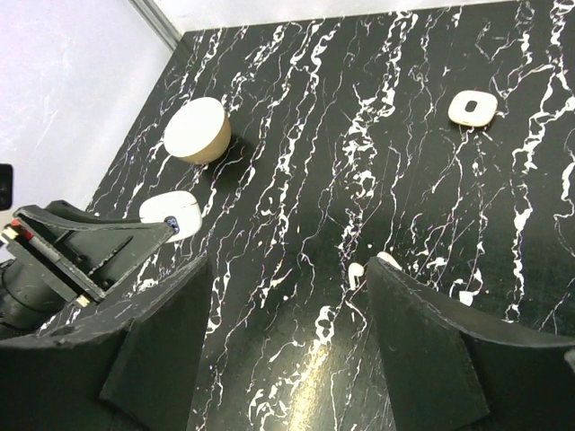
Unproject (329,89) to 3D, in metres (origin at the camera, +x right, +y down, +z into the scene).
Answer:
(0.062, -0.212, 0.573)

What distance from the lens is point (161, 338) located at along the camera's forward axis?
9.4 cm

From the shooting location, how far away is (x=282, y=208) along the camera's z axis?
1.683 ft

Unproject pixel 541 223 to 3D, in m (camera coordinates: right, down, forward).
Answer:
(0.271, 0.004, 0.377)

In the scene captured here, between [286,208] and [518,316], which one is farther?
[286,208]

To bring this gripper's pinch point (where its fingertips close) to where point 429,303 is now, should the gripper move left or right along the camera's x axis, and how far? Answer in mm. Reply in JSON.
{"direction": "right", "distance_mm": 38}

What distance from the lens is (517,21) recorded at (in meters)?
0.489

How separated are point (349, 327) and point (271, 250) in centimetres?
15.0

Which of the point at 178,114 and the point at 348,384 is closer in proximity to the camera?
the point at 348,384

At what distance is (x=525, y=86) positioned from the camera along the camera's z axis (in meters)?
0.446

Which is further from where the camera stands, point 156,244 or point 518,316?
point 518,316

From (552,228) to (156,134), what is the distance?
66.3cm

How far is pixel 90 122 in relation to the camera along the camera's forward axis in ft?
2.321

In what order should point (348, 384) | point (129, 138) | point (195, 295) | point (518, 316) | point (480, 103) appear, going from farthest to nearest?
point (129, 138) → point (480, 103) → point (348, 384) → point (518, 316) → point (195, 295)

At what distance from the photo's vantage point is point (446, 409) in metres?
0.073

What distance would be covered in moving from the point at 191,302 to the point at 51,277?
9.23 inches

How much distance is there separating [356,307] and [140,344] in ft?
1.183

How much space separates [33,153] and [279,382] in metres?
0.593

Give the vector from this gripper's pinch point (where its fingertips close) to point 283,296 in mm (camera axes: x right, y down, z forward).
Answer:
(-8, 81, 308)

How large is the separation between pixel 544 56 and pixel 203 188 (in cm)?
52.2

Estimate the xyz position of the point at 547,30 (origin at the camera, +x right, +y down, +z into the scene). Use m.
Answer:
(0.344, -0.254, 0.467)

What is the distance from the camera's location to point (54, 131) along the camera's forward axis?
2.145ft

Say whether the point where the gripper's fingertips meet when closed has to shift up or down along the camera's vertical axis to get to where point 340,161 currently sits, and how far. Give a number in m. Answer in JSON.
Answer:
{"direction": "up", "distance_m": 0.103}

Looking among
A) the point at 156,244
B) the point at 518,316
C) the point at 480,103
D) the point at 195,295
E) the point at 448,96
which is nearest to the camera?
the point at 195,295

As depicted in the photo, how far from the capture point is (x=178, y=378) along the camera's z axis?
10.7cm

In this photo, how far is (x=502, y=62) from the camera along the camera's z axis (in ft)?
1.552

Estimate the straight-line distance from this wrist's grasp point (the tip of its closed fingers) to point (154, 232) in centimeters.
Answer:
20.5
